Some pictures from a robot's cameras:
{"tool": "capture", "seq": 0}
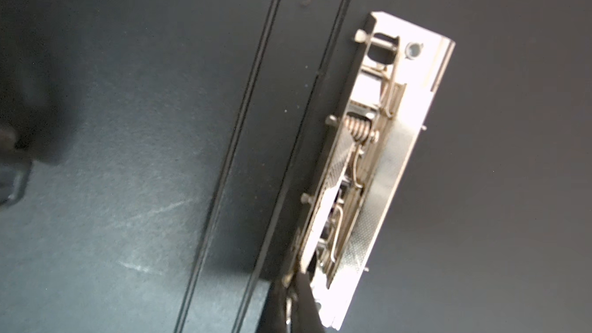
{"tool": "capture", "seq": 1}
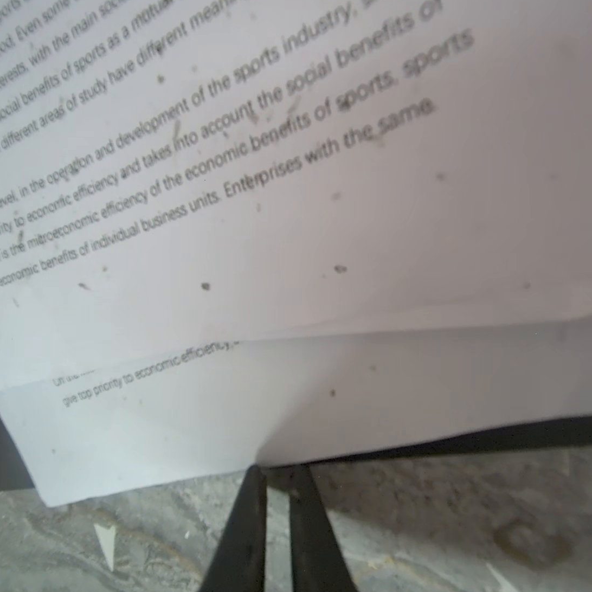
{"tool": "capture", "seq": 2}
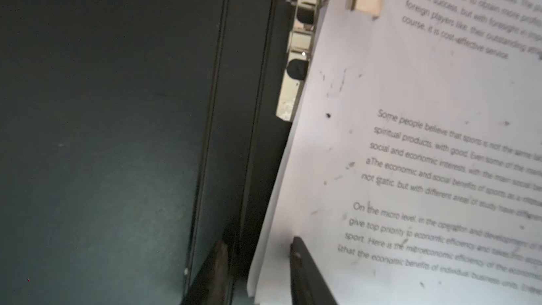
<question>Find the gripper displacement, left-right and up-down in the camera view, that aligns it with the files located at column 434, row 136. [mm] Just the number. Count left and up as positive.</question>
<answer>(-82, +38)</answer>
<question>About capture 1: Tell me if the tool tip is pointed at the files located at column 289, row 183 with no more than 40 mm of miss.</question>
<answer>no</answer>
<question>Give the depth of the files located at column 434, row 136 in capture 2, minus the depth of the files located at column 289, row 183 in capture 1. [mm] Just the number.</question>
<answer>23</answer>
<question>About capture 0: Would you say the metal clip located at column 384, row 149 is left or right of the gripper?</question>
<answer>right</answer>
